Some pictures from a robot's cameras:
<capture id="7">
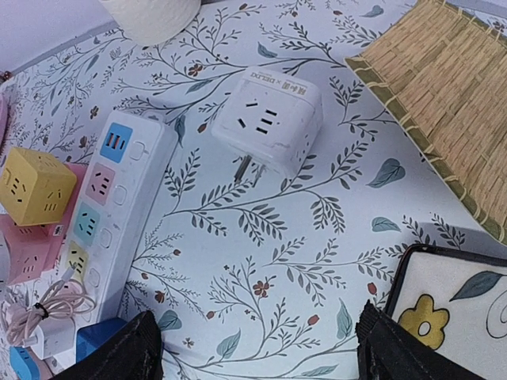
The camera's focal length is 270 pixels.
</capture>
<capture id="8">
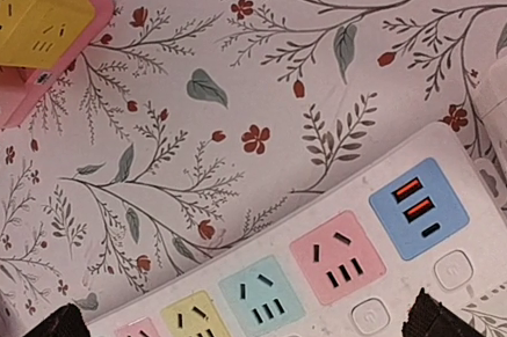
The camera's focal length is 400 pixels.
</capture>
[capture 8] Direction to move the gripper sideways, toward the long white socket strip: right.
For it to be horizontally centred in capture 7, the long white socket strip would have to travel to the right.
